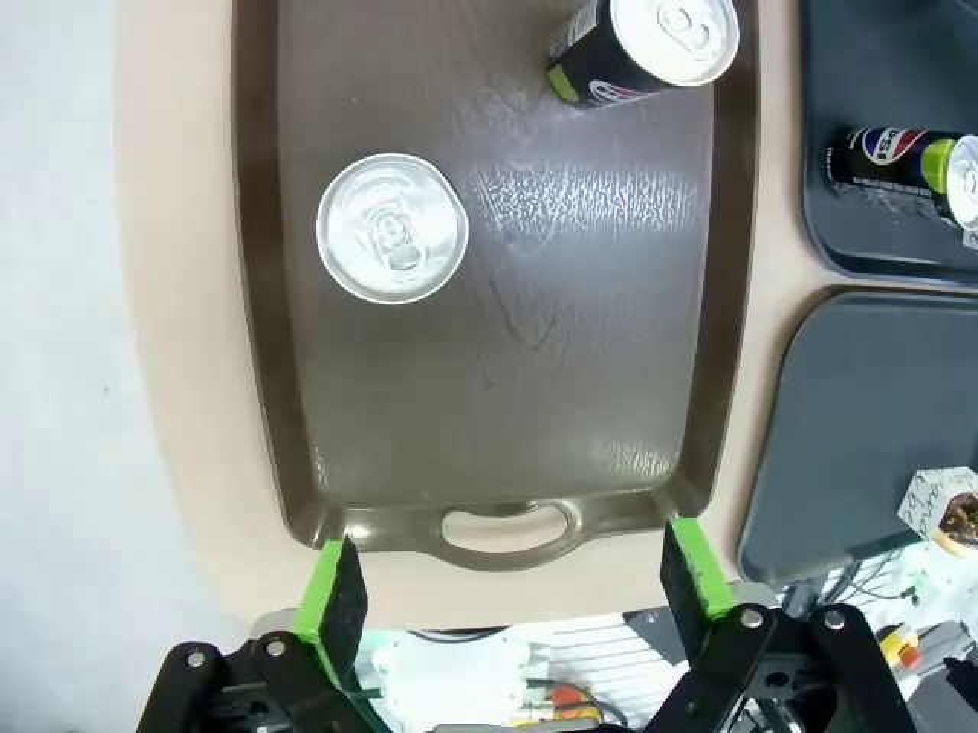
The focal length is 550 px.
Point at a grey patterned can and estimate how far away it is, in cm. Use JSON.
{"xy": [393, 228], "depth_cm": 18.1}
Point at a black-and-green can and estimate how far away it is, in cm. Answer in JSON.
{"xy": [650, 46], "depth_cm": 16.4}
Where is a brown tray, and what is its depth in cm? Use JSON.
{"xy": [505, 384], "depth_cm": 33.5}
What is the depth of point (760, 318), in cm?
34.0
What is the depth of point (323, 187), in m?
0.281
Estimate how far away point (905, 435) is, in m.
0.399
